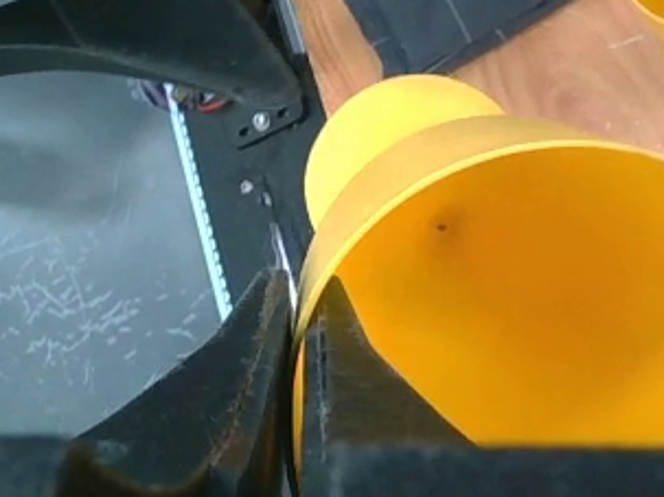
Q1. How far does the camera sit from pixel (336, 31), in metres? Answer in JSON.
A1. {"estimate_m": 0.632}

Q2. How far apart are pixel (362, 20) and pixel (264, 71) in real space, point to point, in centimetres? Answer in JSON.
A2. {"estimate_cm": 33.4}

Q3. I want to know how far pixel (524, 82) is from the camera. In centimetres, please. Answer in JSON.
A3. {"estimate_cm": 56.1}

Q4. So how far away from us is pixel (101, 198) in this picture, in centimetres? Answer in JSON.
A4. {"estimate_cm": 71.9}

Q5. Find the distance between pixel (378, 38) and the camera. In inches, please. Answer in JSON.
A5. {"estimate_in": 23.1}

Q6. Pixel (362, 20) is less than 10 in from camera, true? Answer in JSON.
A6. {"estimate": false}

